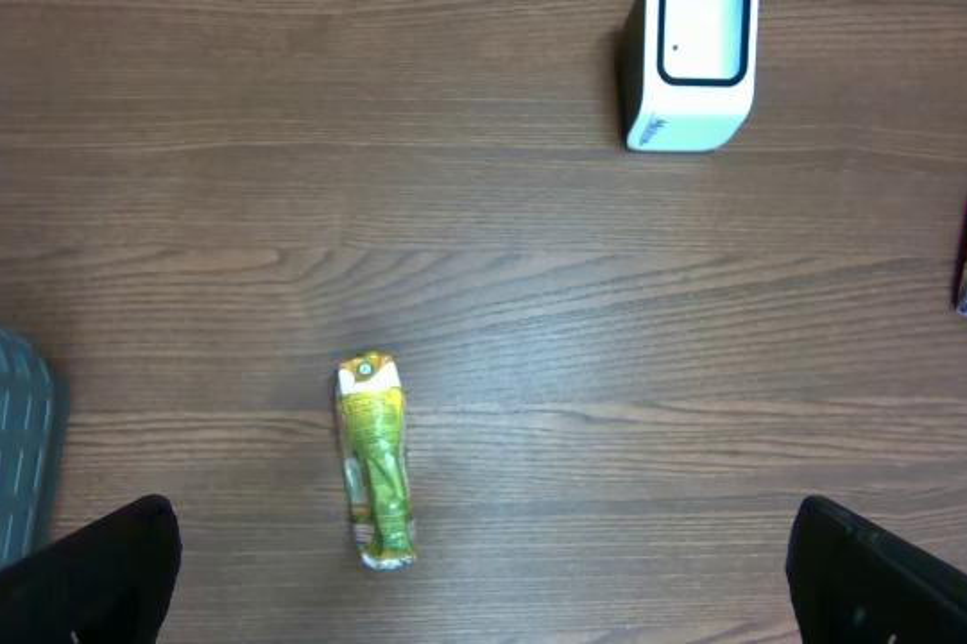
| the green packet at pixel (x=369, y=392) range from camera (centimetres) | 37.6 |
